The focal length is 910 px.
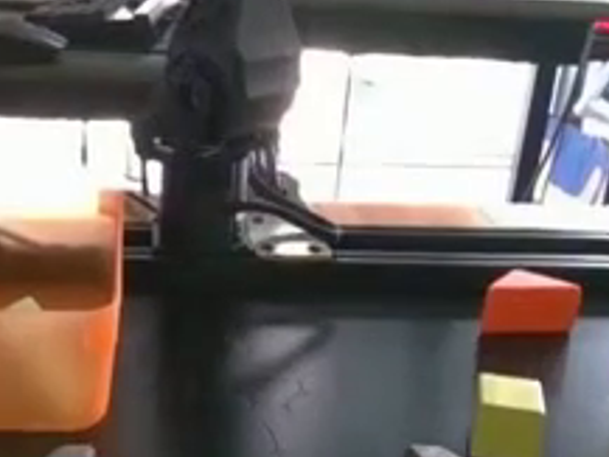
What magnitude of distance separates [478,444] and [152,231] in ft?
0.886

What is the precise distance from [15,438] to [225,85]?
0.778 ft

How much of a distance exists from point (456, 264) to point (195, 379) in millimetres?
217

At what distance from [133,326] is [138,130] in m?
0.126

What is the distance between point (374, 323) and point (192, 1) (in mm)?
219

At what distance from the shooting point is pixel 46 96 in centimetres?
95.0

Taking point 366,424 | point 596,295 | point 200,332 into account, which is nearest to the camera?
point 366,424

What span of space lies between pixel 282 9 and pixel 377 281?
0.183 m

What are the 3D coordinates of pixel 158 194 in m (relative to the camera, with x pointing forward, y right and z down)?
(0.587, -0.095, -0.021)

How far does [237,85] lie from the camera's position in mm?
538

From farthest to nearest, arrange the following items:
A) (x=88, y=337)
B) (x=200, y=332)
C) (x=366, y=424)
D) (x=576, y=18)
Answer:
(x=576, y=18) > (x=200, y=332) > (x=366, y=424) > (x=88, y=337)

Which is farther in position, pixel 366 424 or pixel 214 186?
pixel 214 186

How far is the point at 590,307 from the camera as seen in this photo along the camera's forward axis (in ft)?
2.033

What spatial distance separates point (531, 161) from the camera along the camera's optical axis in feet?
8.880

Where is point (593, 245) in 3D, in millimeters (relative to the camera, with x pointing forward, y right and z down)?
(687, 202, 14)

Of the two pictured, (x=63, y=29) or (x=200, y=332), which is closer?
(x=200, y=332)

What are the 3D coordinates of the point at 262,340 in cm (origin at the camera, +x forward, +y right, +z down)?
(53.1, -2.6, 6.6)

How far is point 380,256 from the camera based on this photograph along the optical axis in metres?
0.629

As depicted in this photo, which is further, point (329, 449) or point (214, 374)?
point (214, 374)

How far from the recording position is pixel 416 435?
0.452 m

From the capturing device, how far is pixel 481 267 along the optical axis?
0.624 metres

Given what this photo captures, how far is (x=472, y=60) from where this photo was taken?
100.5 cm

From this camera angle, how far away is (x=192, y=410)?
452 mm
